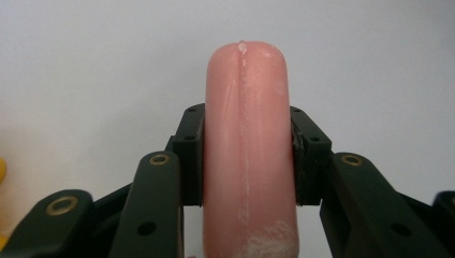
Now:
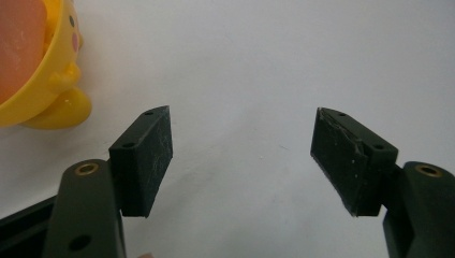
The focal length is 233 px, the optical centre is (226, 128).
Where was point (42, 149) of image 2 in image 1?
out of view
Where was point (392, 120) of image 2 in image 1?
hidden
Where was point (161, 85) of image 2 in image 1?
hidden
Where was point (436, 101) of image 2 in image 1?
[395, 178]
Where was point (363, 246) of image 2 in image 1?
out of view
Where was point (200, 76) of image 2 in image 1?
hidden
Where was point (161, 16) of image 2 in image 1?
[89, 118]
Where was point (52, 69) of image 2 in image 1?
out of view
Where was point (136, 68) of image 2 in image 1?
hidden
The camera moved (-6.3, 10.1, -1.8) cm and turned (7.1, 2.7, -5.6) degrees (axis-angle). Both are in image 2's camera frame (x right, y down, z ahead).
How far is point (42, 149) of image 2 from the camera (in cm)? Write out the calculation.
Match in image 1: out of view, so can't triangulate
Depth ≈ 13.7 cm
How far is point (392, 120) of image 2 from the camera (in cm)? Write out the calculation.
Match in image 1: hidden, so can't triangulate
Depth ≈ 18.7 cm
